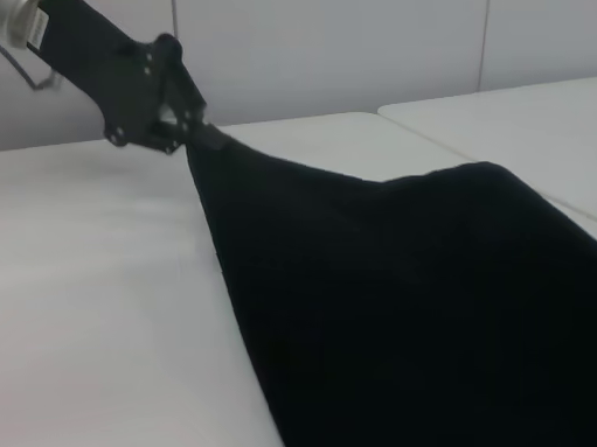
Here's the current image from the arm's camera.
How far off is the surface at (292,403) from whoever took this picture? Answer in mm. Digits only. 332
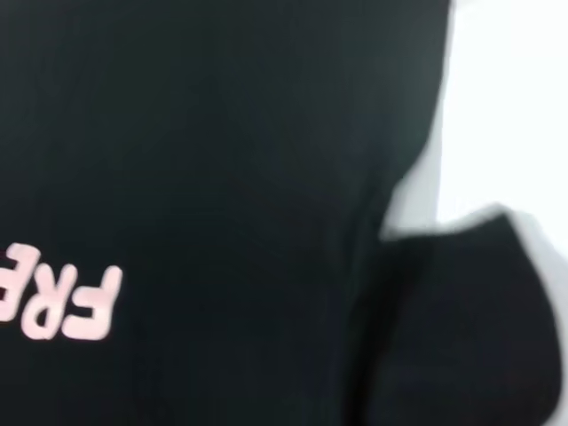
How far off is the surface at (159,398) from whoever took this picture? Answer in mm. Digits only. 303
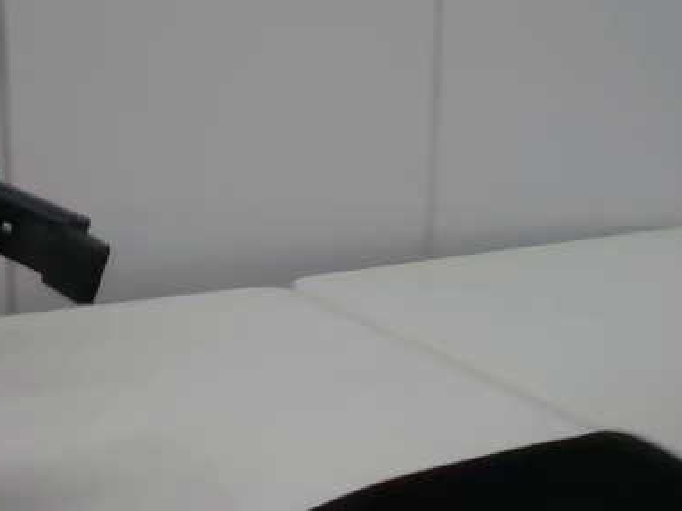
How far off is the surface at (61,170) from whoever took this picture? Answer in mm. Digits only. 859
